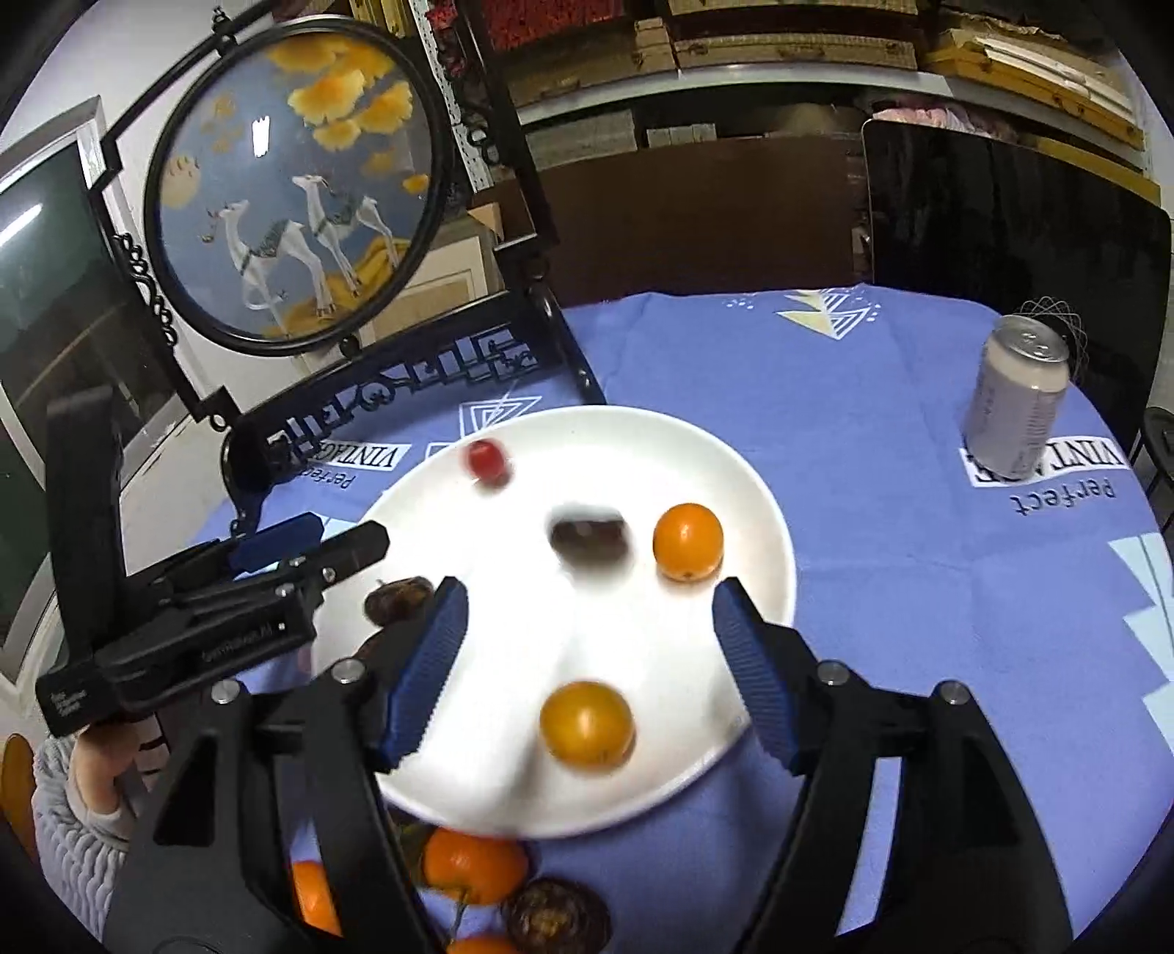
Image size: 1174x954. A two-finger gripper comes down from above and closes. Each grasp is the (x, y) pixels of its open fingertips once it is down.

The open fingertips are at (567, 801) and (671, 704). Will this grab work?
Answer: No

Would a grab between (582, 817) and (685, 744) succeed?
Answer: No

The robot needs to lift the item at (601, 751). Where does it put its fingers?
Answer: [[548, 782], [644, 685]]

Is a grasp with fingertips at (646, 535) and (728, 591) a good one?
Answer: Yes

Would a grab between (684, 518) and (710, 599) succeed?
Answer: Yes

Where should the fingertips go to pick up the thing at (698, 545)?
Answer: [[634, 565], [743, 548]]

